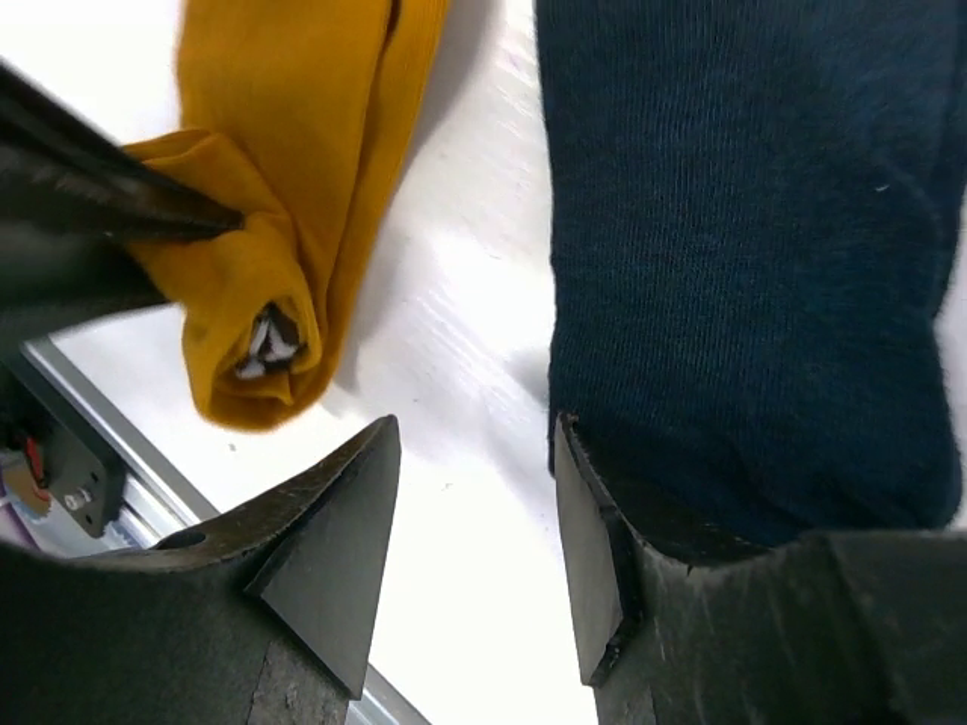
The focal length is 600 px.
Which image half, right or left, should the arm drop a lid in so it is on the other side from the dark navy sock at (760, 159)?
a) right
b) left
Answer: b)
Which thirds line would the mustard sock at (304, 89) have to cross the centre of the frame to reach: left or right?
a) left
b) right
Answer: b)
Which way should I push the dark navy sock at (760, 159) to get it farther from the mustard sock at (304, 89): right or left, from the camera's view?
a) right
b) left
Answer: a)
